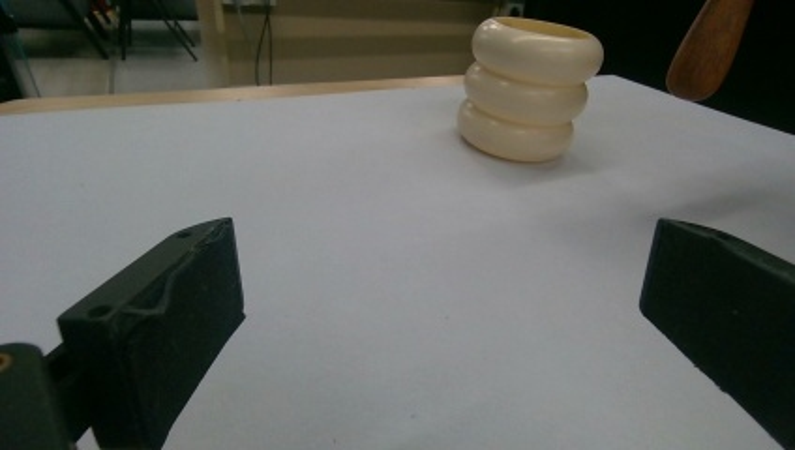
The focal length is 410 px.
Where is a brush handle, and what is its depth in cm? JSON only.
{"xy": [711, 42], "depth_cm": 23.2}
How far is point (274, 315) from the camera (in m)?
0.186
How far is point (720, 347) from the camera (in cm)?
7.6
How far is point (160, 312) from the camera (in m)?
0.063
